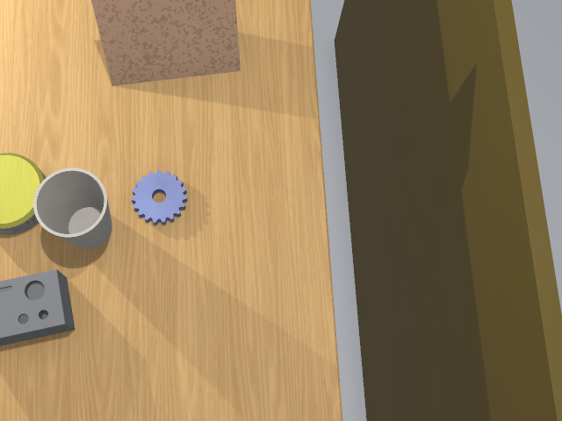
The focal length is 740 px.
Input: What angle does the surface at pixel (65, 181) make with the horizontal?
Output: roughly 84°
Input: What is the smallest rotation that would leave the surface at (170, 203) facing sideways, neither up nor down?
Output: roughly 90°
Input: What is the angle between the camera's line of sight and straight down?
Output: roughly 16°
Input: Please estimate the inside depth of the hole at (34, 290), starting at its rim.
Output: roughly 1 centimetre
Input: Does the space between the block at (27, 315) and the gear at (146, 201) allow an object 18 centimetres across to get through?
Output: no
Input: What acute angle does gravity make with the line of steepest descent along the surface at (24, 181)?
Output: roughly 90°
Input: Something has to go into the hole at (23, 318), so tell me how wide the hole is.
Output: roughly 1 centimetre
